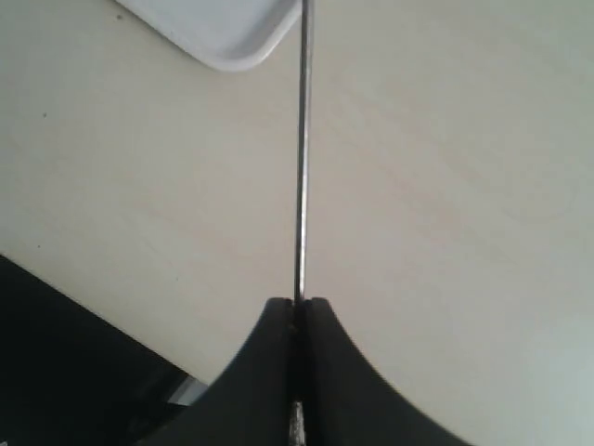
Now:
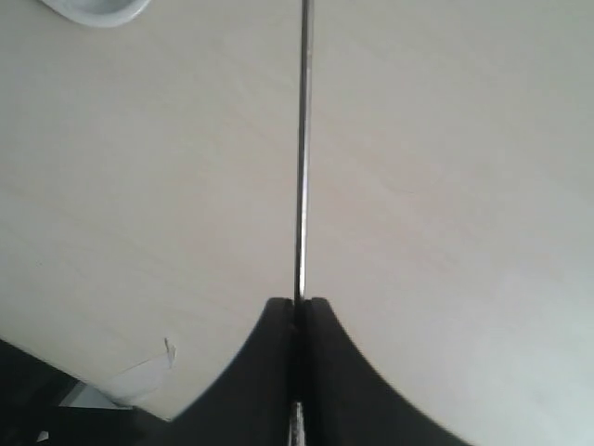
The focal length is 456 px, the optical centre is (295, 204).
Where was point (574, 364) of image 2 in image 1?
out of view
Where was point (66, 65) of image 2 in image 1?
[202, 105]
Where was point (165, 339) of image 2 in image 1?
hidden
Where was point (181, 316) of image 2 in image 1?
hidden
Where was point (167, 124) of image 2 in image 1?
[288, 158]
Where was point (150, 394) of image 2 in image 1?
hidden
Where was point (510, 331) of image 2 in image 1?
out of view
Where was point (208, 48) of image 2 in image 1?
[327, 85]
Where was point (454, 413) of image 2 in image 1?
out of view
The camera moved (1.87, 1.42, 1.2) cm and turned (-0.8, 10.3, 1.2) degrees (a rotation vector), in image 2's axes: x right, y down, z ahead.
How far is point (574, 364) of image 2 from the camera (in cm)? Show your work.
Same point in image 1: out of view, so can't triangulate
Depth: about 32.1 cm
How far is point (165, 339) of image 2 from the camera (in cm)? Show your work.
Same point in image 1: hidden, so can't triangulate
Depth: about 27.1 cm
